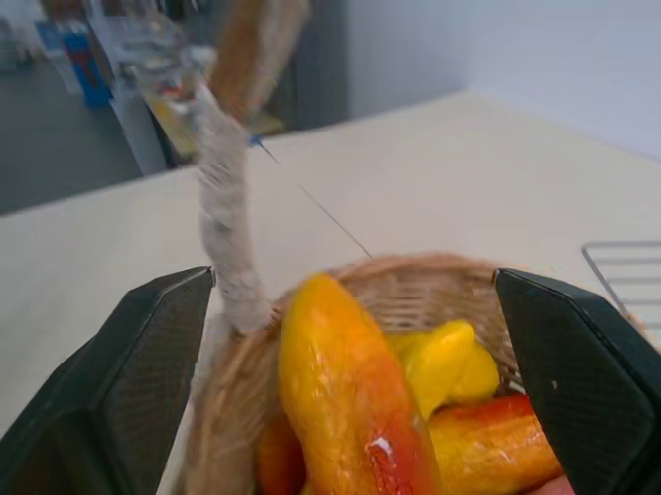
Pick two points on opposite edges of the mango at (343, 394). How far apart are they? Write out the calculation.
Real size: about 4.5 cm
Opposite edges: (286, 413), (404, 375)
Size in the image = sqrt((404 - 286)^2 + (413 - 375)^2) = 124 px
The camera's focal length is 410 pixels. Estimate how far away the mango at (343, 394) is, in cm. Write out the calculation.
Distance = focal length * real size / size in the image = 410 * 4.5 / 124 = 14.9 cm
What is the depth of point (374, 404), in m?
0.141
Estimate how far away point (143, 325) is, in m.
0.066
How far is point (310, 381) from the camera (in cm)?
14.3
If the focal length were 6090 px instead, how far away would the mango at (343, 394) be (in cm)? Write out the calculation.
Distance = focal length * real size / size in the image = 6090 * 4.5 / 124 = 221.0 cm
